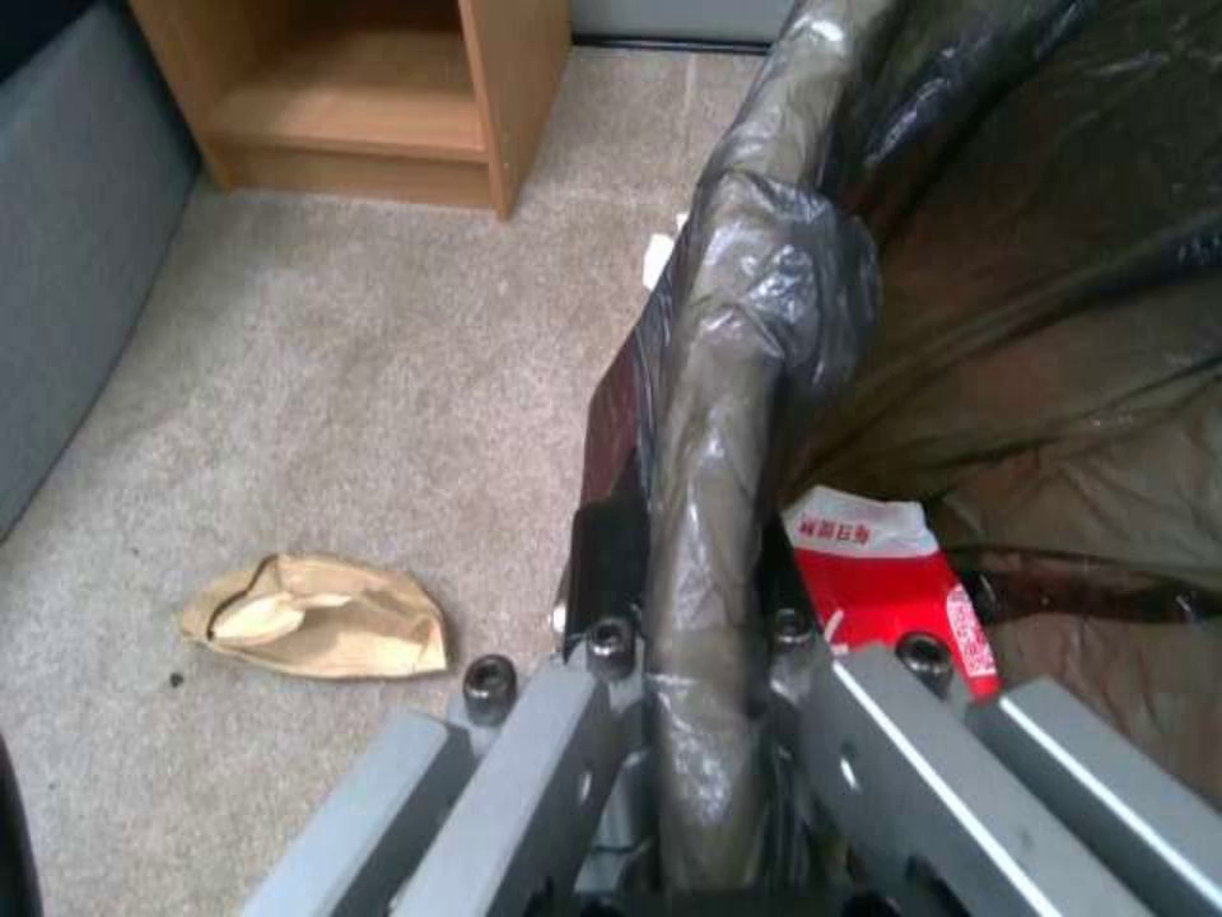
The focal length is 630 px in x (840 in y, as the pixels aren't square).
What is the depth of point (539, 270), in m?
0.72
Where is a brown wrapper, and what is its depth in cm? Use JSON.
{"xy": [312, 619], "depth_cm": 48.6}
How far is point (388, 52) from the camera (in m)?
0.83
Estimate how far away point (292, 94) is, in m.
0.80
